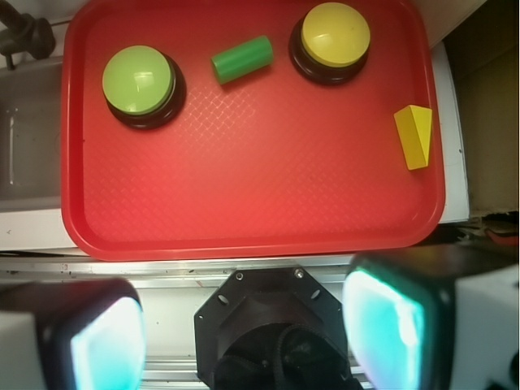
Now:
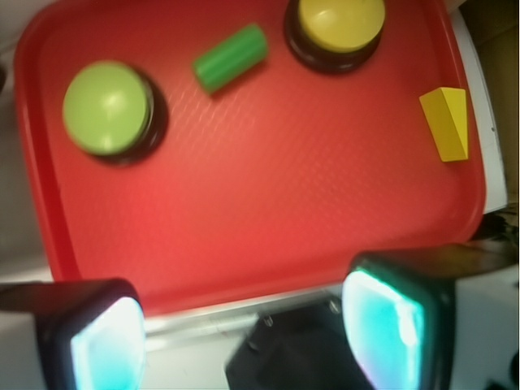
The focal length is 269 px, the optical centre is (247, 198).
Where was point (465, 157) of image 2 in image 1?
[426, 165]
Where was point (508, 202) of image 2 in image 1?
[470, 217]
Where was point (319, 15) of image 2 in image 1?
[318, 37]
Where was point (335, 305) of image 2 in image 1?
[300, 274]
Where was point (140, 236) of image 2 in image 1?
[143, 192]
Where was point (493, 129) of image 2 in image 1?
[461, 151]
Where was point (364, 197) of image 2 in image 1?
[337, 188]
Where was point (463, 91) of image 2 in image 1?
[430, 110]
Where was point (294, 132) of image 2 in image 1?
[286, 126]
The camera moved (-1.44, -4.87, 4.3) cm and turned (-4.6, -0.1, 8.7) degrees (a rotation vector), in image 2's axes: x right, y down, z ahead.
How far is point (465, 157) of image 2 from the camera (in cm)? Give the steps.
Same point in image 1: (426, 165)
Lens distortion: too large to triangulate
Depth ≈ 22.3 cm
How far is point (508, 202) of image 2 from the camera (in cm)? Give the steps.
Same point in image 1: (470, 217)
Lens distortion: too large to triangulate
Depth ≈ 26.9 cm
